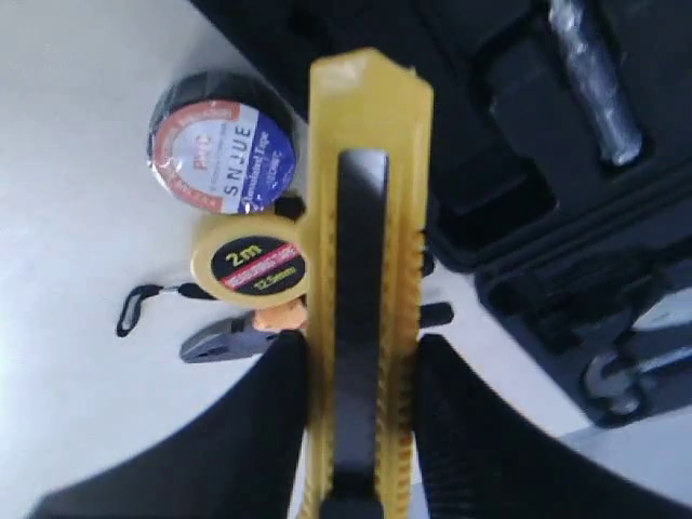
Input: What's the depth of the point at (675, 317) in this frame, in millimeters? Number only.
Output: 281
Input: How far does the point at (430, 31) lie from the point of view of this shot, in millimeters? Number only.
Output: 172
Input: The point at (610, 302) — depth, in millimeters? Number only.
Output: 278
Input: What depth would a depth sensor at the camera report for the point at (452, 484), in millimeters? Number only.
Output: 82
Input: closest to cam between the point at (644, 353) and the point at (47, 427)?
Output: point at (644, 353)
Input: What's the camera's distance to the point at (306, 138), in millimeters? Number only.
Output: 212
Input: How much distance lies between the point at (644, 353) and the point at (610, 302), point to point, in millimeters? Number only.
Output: 56
